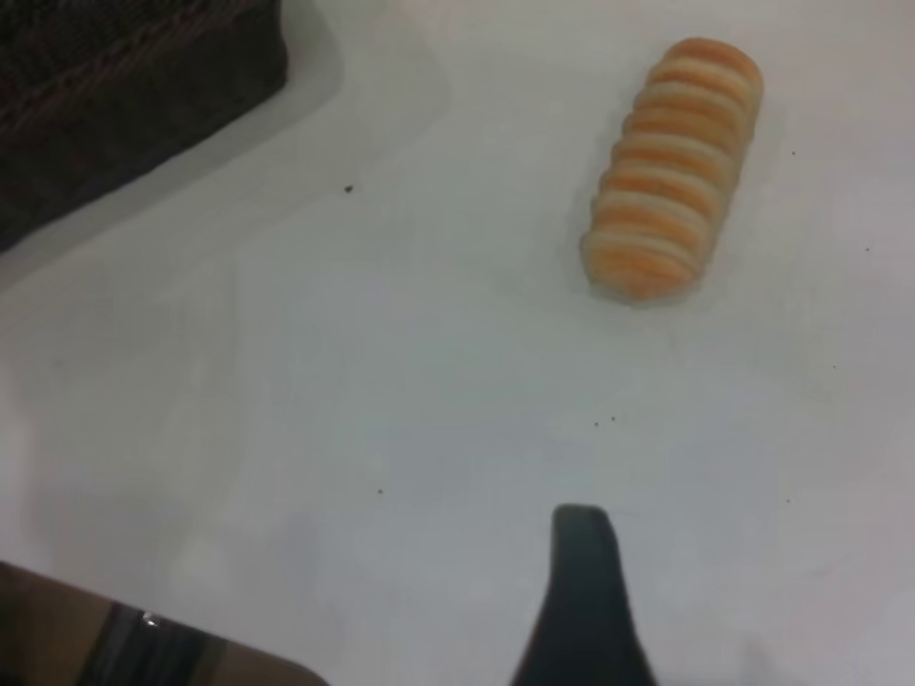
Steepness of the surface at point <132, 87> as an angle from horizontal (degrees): 87 degrees
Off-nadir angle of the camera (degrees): 21 degrees
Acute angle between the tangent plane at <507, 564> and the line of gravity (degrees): 90 degrees
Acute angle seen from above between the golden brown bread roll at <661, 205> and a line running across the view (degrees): 67 degrees
